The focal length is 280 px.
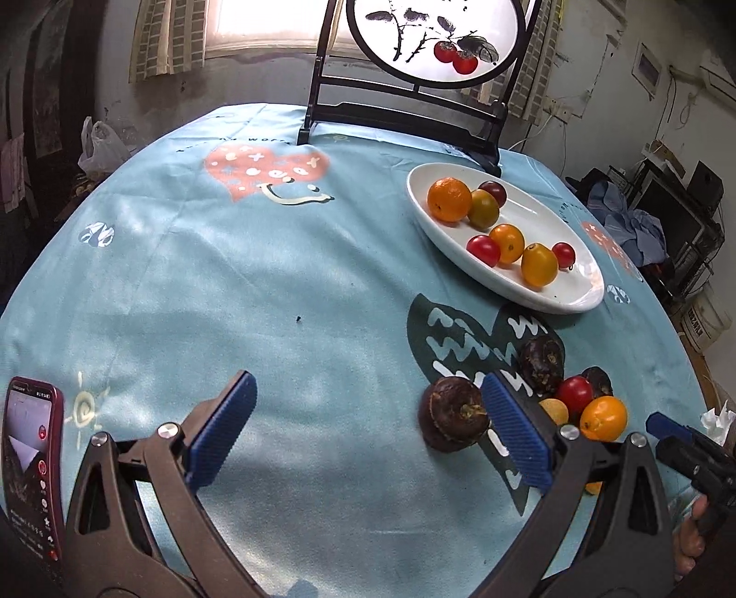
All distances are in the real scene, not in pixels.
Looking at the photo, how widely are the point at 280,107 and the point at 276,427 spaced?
64.3 cm

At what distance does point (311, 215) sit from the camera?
0.25 metres

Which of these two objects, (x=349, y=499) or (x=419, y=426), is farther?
(x=419, y=426)

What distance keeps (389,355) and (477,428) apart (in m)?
0.07

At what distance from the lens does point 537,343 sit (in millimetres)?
175

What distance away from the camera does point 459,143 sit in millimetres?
466

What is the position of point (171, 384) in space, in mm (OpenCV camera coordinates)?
(-111, 52, 125)

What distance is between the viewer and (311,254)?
214mm

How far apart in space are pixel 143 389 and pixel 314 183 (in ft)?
0.85

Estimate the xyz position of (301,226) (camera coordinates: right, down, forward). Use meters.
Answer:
(-0.057, -0.056, 0.235)

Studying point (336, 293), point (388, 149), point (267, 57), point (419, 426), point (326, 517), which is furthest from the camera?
point (267, 57)

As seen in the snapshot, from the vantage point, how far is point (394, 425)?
0.14 m

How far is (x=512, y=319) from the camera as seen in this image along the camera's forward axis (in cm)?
20.7

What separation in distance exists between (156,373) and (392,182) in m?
0.31

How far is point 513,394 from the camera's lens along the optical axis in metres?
0.09

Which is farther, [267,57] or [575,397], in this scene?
[267,57]

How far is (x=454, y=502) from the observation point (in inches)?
4.45

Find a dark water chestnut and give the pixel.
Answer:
[453,414]
